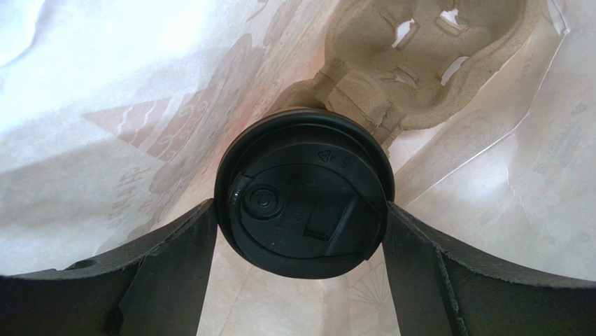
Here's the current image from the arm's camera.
- the spot at [293, 199] vs the spot at [48, 259] farther: spot at [48, 259]
- sensor-to-spot at [36, 290] distance (centimetres): 5
- sensor-to-spot at [263, 145] distance (centimetres): 13
- depth to the spot at [537, 45] (centimetres): 19
- proximity winner the spot at [129, 316] vs the spot at [345, 237]: spot at [129, 316]
